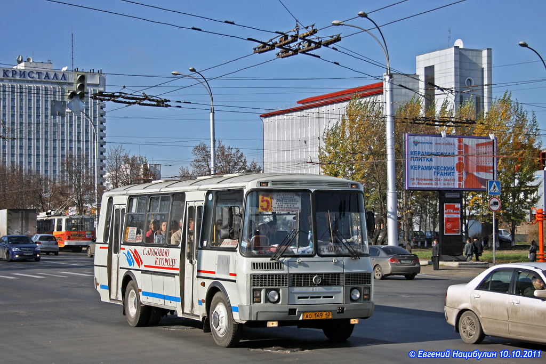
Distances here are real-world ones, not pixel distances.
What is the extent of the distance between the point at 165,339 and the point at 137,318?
6.36 feet

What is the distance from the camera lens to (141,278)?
1292 centimetres

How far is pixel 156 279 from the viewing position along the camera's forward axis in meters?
12.3

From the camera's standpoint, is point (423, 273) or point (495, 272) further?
point (423, 273)

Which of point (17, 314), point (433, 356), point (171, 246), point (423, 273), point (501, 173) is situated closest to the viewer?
point (433, 356)

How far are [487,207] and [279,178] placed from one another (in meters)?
44.1

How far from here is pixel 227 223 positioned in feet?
33.8

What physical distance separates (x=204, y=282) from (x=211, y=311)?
505mm

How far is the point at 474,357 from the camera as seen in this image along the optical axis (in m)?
9.42

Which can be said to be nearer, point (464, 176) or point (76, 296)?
point (76, 296)

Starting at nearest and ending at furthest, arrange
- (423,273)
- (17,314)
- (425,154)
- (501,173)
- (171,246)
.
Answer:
(171,246) < (17,314) < (423,273) < (425,154) < (501,173)

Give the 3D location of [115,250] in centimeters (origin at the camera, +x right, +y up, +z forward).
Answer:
(-344, -150, 1419)

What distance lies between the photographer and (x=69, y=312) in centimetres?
1573

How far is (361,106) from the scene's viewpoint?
176 ft

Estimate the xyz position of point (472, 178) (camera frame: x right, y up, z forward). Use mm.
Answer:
(11830, 190, 38594)

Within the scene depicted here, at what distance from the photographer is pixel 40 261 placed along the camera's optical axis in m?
39.8

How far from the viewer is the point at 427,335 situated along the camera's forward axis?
38.1ft

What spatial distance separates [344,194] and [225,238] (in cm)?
209

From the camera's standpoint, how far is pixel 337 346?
34.2 ft

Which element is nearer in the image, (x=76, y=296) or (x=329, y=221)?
(x=329, y=221)

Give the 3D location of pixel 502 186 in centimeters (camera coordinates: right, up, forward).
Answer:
(1845, -39, 5234)

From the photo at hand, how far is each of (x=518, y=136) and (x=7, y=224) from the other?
4481 centimetres

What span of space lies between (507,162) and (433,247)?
71.9ft
